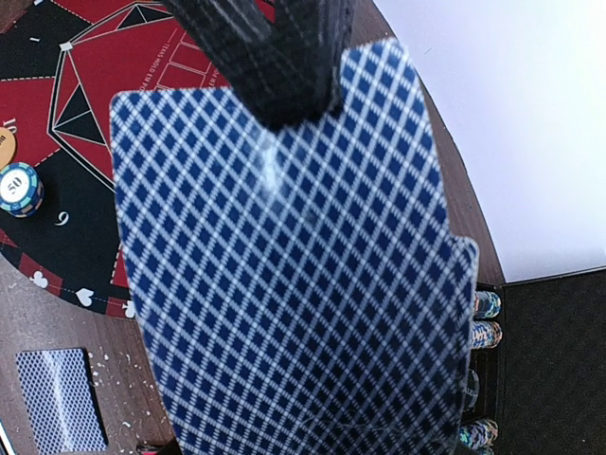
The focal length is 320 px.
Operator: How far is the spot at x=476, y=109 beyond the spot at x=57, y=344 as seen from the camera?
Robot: roughly 314 mm
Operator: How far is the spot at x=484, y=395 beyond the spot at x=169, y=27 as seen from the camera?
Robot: roughly 56 mm
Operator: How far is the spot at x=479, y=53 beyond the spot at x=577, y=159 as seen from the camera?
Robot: roughly 89 mm
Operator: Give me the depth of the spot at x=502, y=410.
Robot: roughly 355 mm
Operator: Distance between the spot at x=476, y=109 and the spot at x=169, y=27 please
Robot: roughly 506 mm
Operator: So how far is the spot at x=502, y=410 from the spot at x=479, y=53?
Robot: roughly 588 mm
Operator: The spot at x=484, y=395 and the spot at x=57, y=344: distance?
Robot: roughly 506 mm
